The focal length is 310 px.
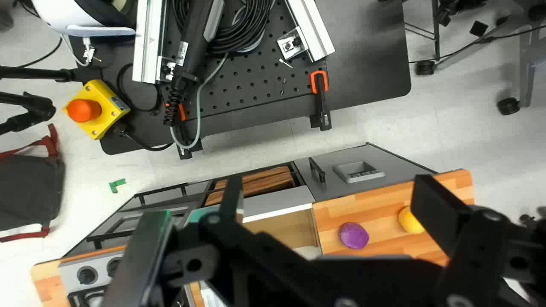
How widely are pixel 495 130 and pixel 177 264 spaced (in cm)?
151.9

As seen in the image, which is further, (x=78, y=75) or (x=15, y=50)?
(x=15, y=50)

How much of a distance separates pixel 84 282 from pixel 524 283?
2.899 feet

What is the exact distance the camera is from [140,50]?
51.8 centimetres

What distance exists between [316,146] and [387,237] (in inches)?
23.18

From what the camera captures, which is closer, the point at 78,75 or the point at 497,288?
the point at 497,288

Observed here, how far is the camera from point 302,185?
3.097ft

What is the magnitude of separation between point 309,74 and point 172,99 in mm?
242

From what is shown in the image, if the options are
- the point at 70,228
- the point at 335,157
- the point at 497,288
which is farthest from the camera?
the point at 70,228

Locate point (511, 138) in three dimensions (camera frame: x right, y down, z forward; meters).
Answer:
(0.987, -0.063, 1.295)

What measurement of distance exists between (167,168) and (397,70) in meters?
1.045

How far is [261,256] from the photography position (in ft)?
0.286

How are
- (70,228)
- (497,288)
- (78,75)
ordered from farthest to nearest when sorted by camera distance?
1. (70,228)
2. (78,75)
3. (497,288)

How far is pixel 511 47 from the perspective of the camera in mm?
1228

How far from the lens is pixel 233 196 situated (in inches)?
5.23

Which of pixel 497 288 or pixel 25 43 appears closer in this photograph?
pixel 497 288

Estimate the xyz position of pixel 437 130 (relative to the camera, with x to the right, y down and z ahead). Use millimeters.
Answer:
(676, -96, 1286)

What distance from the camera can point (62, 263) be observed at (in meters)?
0.768

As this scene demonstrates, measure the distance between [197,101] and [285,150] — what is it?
0.785m

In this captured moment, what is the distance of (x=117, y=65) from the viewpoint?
553mm

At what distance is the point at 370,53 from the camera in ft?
1.849

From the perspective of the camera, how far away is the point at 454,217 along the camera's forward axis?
12.6 centimetres

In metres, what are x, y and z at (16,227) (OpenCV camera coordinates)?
(-1.006, 0.289, 1.232)
